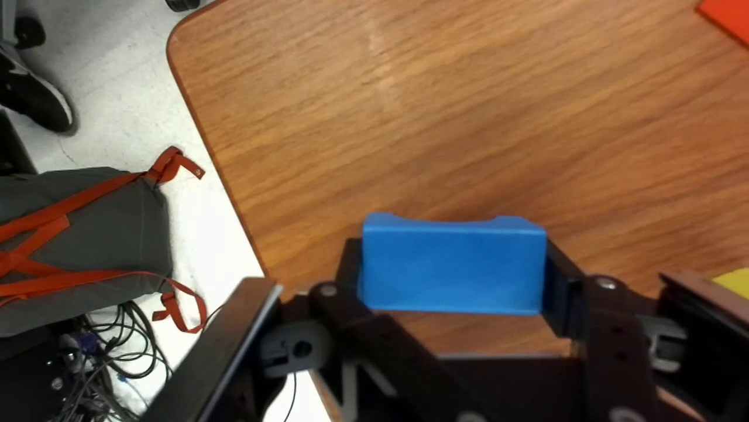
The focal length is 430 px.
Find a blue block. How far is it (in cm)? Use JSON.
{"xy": [454, 266], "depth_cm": 14.6}
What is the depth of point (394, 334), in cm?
9.3
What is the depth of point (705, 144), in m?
0.165
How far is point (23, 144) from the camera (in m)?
1.014
